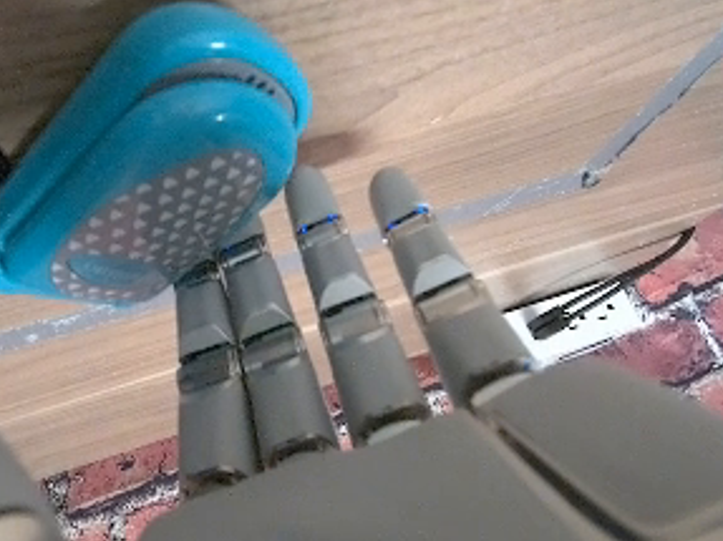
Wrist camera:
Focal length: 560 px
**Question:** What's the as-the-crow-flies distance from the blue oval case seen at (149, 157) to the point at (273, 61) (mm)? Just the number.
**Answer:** 31

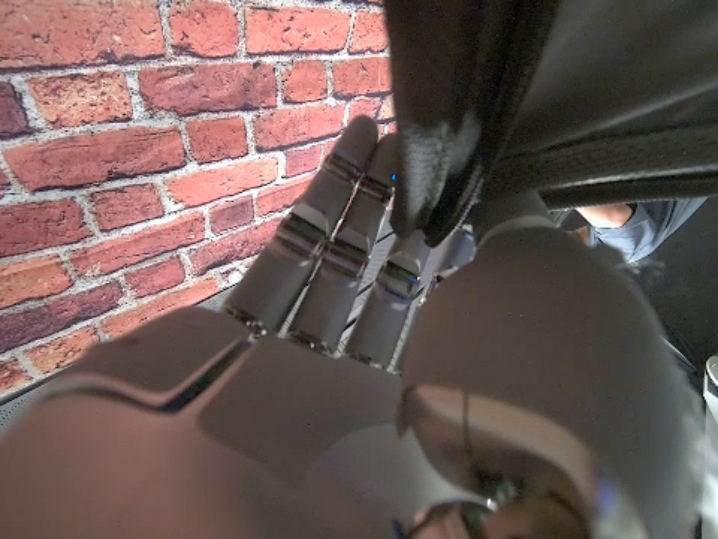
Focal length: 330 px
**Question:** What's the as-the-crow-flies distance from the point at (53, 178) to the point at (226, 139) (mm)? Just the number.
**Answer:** 214

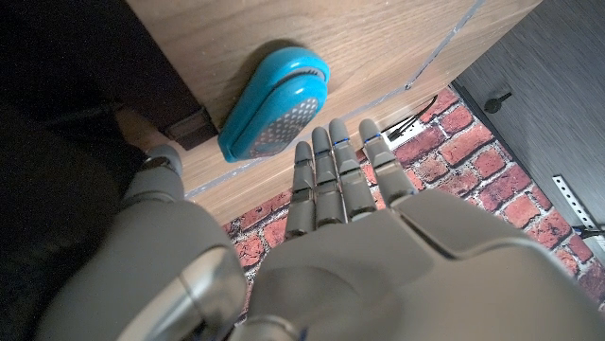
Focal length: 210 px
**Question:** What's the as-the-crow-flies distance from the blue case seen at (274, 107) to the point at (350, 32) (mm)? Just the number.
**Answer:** 77

